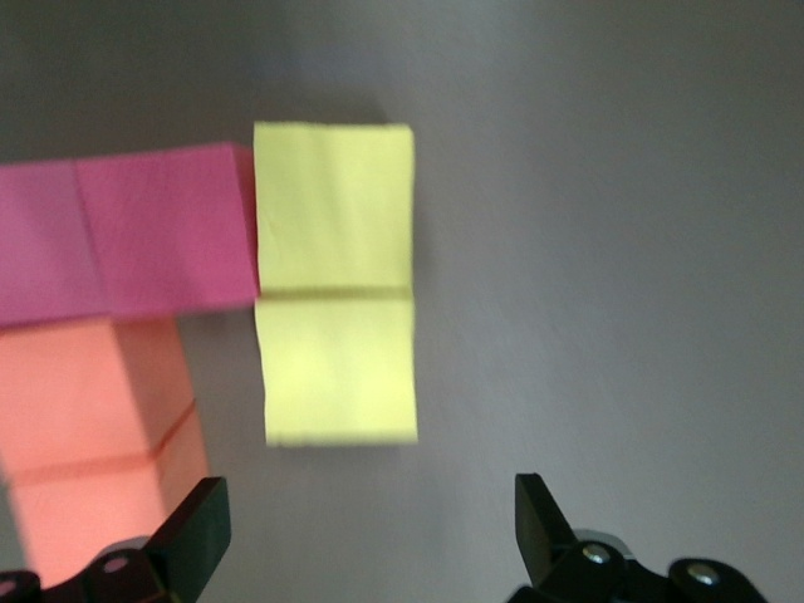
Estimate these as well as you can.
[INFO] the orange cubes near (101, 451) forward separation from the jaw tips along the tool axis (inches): 1.4
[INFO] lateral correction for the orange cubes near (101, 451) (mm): left: 115
